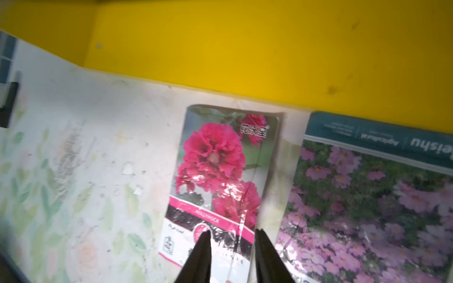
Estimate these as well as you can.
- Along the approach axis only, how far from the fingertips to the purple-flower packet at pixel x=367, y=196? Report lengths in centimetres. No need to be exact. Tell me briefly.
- The axial distance from the jaws to the purple-flower packet at pixel x=367, y=196 is 3 cm.
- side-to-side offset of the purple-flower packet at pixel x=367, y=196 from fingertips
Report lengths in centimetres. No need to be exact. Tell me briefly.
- Taken left-right from the claw, the purple-flower packet at pixel x=367, y=196 is located 11 cm right.
